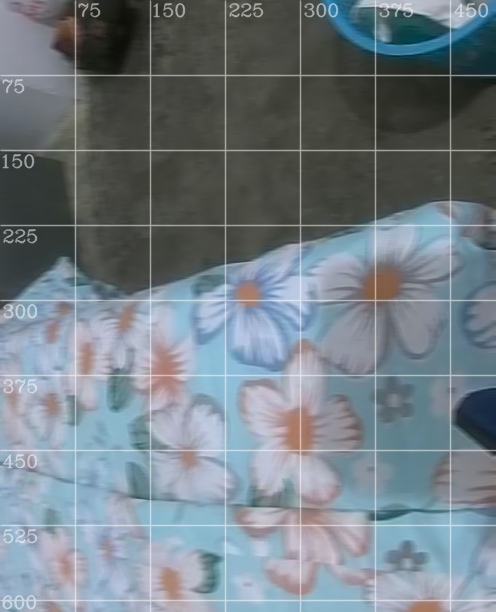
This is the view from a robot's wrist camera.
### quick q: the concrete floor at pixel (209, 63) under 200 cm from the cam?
yes

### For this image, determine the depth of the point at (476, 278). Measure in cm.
19.9

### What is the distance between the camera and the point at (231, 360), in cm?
27.4

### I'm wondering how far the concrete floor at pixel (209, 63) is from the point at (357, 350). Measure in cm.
92.9

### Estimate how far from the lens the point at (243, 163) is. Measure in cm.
95.3

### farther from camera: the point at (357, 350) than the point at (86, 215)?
no

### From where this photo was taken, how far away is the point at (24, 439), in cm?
45.3

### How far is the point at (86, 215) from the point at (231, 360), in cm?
114.1

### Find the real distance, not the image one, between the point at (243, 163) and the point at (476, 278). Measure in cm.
79.5

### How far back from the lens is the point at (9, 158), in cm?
127.6

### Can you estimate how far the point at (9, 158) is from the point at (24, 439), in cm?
102.1

